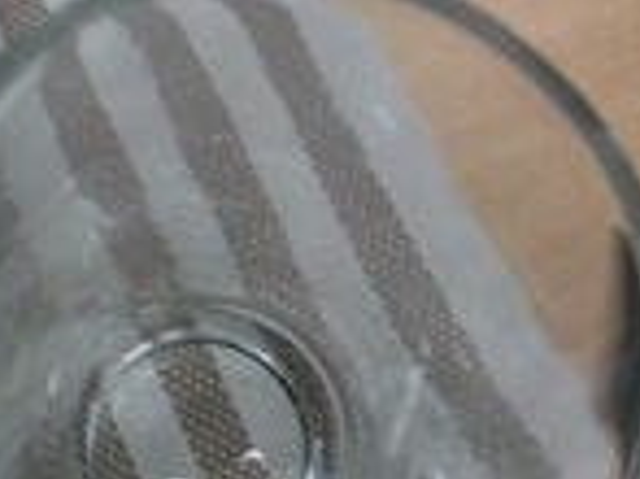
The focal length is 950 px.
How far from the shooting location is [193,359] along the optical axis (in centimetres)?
17.5

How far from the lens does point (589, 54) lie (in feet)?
0.724

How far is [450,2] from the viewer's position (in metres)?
0.203

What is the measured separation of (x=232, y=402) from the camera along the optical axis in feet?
0.574

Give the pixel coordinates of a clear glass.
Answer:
(280, 350)

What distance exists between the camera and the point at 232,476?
0.172 m

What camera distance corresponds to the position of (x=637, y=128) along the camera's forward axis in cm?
21.7

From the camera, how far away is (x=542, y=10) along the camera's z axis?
0.222 meters
